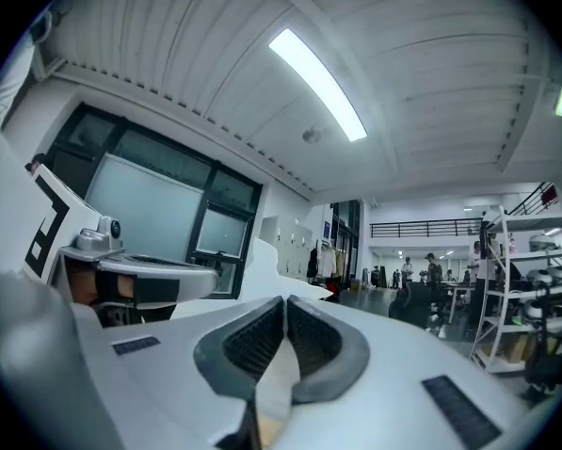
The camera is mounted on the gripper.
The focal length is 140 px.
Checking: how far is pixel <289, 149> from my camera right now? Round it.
81 inches
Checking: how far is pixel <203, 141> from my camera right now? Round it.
69 inches
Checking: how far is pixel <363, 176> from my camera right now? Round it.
89 inches
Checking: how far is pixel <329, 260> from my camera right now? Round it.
124 inches
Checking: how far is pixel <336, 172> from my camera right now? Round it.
93 inches
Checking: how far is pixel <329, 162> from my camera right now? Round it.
84 inches
